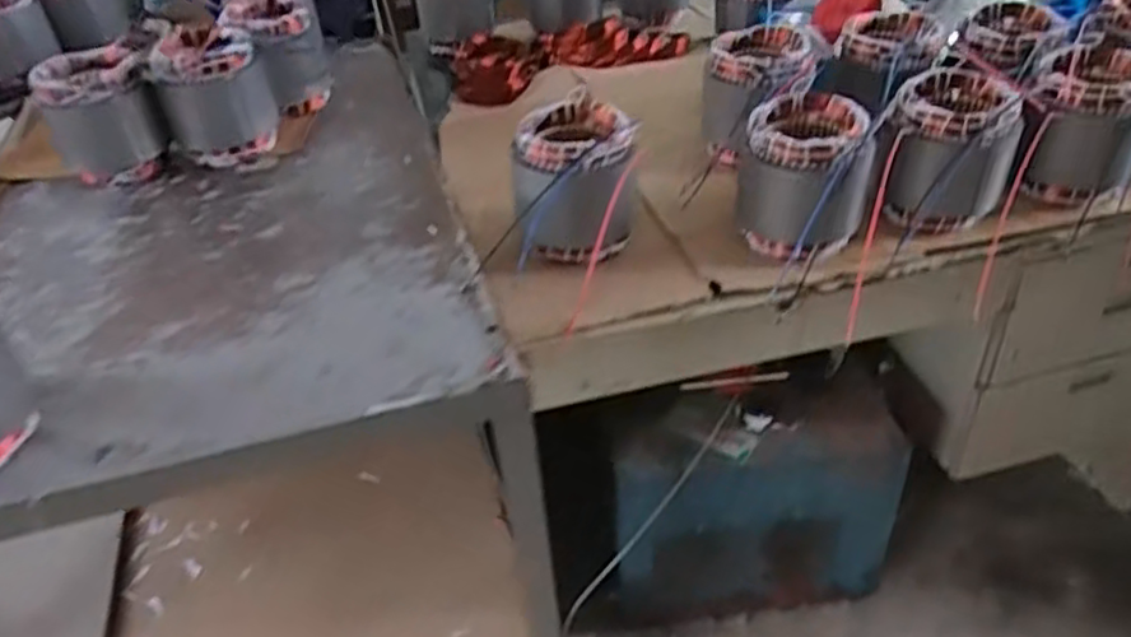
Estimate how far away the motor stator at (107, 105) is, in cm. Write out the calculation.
Opposite edges: (77, 50), (123, 182)
True size ≈ 21.0 cm
Size in the image = √((123 − 77)² + (182 − 50)²) = 140 px
Focal length ≈ 830 px
Depth = focal length × true size ÷ size in the image = 830 × 21.0 ÷ 140 = 124.5 cm
